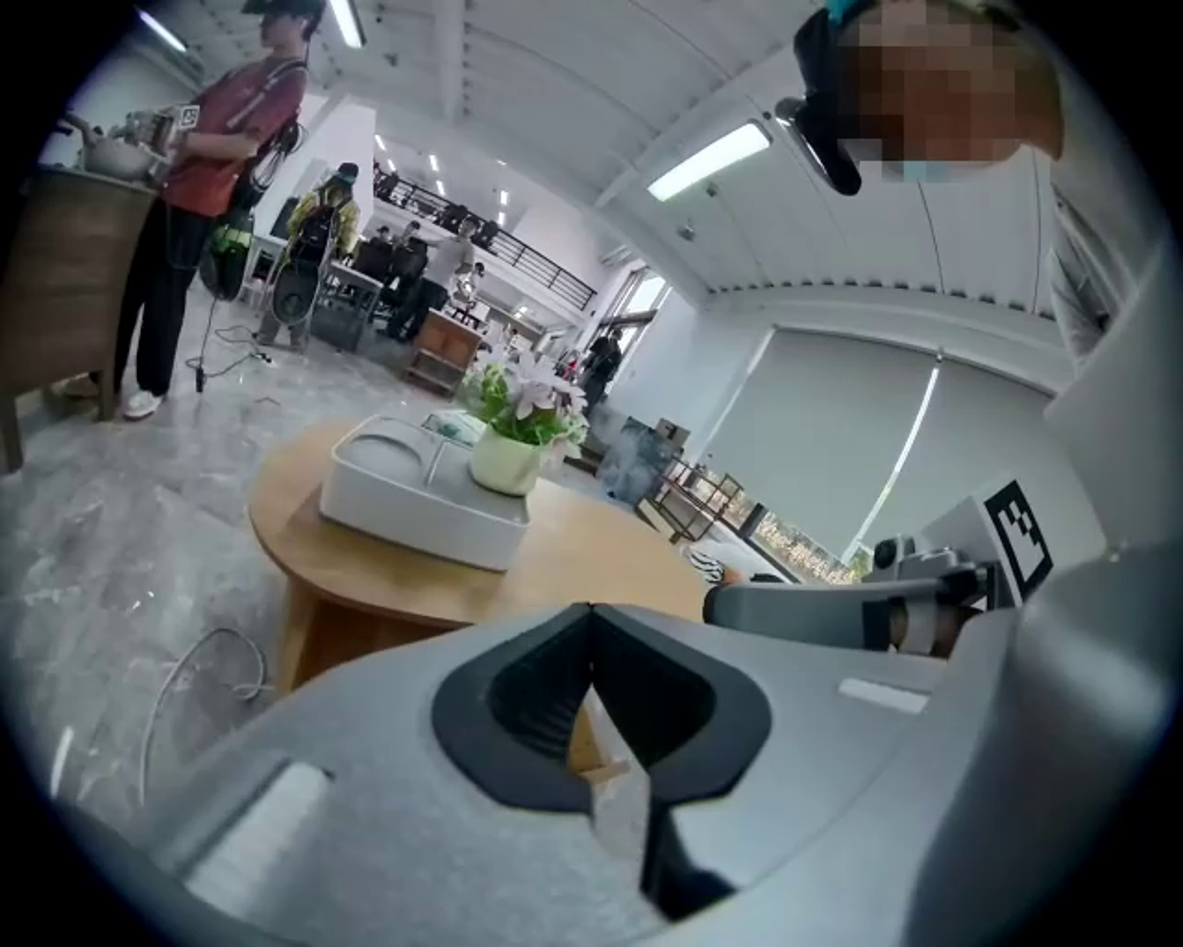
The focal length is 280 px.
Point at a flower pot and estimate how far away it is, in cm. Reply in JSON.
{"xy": [503, 465], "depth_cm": 37.7}
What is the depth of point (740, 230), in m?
1.969
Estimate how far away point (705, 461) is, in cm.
291.3
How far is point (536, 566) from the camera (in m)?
0.425
